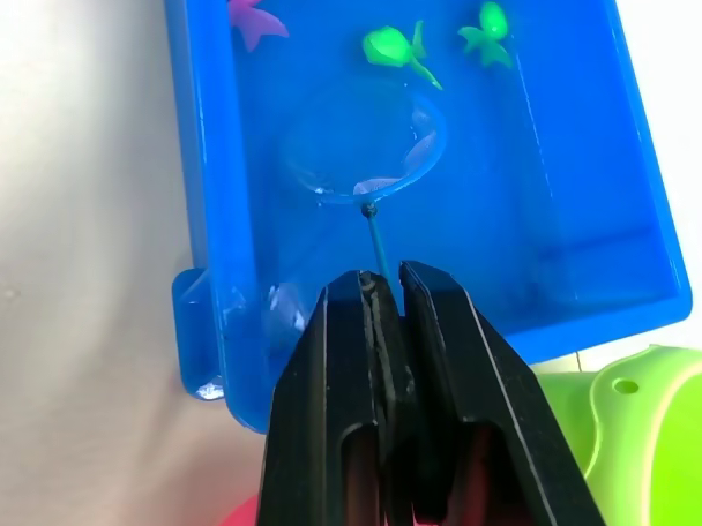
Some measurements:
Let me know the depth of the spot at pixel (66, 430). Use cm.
approximately 14.0 centimeters
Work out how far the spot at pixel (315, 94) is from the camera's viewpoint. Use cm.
approximately 18.5 centimeters
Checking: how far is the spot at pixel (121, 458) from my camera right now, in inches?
approximately 5.7 inches
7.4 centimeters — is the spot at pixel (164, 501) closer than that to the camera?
no
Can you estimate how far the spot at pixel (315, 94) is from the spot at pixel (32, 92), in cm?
approximately 9.9 centimeters
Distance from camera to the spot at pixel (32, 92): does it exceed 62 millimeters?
yes
